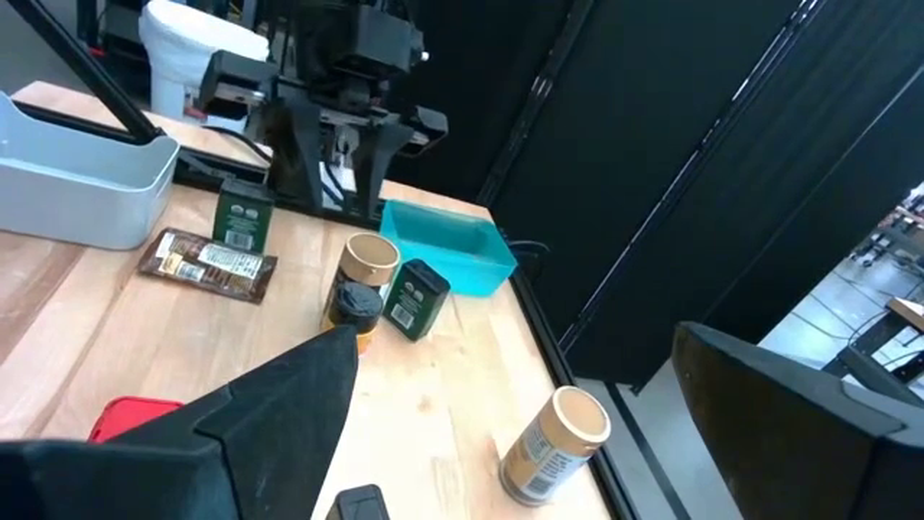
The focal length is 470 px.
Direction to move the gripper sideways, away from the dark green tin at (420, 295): right.
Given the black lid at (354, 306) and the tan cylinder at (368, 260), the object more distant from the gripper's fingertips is the tan cylinder.
